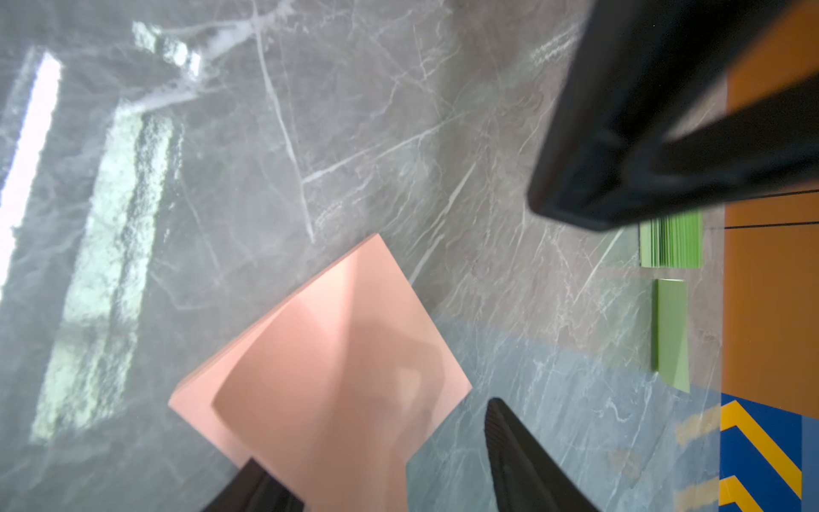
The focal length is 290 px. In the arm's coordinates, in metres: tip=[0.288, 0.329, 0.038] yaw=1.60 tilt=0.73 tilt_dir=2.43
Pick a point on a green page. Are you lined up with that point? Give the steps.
Green page: at (672, 289)
Where the gripper would land if lowered vertically: (382, 396)
Offset right in the picture ≈ 0.278 m
Offset up in the picture ≈ 0.029 m
Picture right, in the arm's axes = (cos(yaw), sin(yaw)) = (cos(1.60), sin(1.60)) = (-0.029, 1.000)
Picture up, in the arm's axes = (-sin(yaw), cos(yaw)) = (-1.000, -0.029)
Move = offset right * picture right + offset up * picture up = 0.278 * (-0.029, 1.000) + 0.029 * (-1.000, -0.029) = (-0.037, 0.277) m
Target = tip + move = (0.288, 0.329) + (-0.037, 0.277) = (0.251, 0.606) m
Length of the move = sqrt((-0.037)^2 + 0.277^2) = 0.279 m
Lined up (within 0.02 m)? 0.279 >= 0.02, so no
